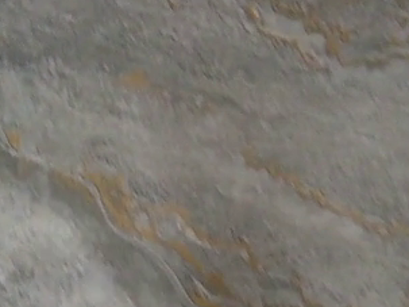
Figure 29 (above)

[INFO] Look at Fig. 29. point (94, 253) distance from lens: 18 cm.
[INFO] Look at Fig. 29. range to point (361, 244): 18 cm.
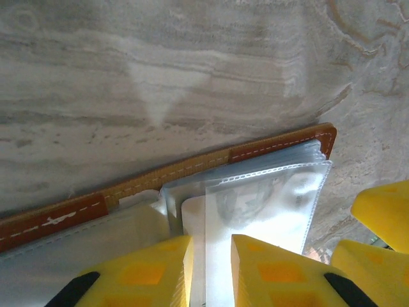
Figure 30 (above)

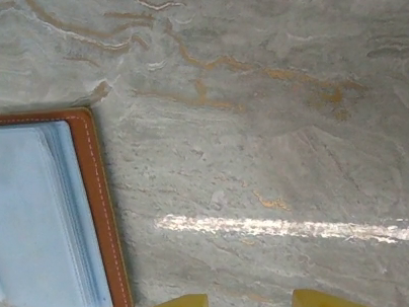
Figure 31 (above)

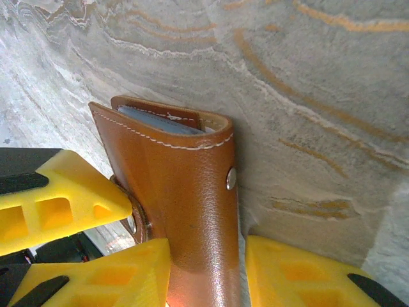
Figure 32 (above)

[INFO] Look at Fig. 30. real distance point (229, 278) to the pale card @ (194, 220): 4 cm.
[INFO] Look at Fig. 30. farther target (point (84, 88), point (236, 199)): Point (236, 199).
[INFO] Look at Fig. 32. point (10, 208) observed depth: 8 cm.
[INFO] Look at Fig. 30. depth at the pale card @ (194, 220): 9 cm.
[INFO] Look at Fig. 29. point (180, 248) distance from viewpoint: 18 cm.
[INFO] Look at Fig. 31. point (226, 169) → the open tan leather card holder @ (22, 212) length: 10 cm.
